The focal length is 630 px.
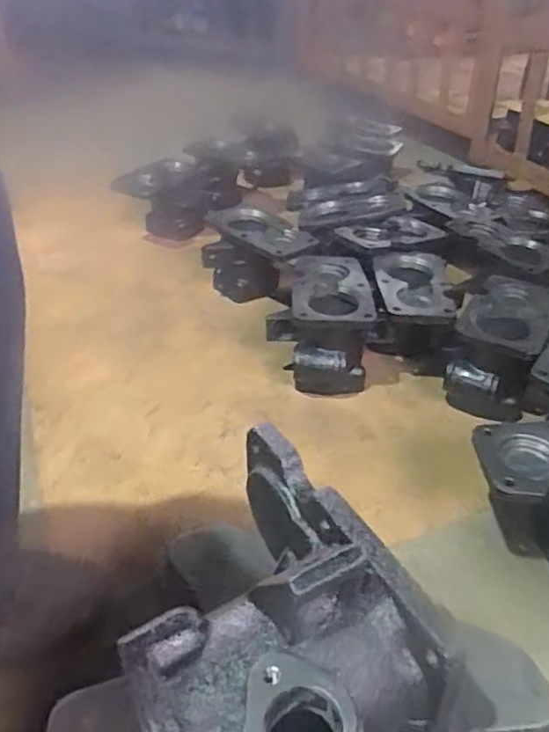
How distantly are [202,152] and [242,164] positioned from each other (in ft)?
0.313

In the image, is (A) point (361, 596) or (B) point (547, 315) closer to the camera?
(A) point (361, 596)

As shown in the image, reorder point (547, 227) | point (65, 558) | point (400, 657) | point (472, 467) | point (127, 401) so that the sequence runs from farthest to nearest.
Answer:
point (547, 227) → point (127, 401) → point (472, 467) → point (65, 558) → point (400, 657)

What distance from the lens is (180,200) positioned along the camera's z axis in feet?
4.182

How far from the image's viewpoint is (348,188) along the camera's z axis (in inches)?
46.33

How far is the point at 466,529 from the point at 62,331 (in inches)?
25.48

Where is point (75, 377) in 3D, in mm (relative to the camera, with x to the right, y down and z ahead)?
(-272, 14, 891)

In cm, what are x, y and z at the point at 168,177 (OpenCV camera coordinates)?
(-21.7, -39.0, 129.4)

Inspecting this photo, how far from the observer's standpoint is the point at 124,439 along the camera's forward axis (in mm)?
803

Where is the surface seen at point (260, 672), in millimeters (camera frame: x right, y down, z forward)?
(-5, 131, 281)

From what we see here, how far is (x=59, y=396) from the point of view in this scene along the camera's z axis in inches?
34.05

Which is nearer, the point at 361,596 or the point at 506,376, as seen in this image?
the point at 361,596

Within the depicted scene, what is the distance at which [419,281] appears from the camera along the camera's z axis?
3.033ft

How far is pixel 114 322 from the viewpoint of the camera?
103.2 centimetres

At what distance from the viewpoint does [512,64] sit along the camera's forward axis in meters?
2.153

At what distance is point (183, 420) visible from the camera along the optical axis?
829 millimetres

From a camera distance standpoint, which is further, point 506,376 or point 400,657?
point 506,376

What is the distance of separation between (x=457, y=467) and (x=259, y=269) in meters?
0.450

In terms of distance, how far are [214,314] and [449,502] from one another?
0.520 meters

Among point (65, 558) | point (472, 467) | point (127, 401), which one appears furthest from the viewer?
point (127, 401)

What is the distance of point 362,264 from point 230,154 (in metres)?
0.550

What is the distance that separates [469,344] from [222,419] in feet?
1.108

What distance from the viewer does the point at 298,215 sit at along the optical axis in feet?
3.622
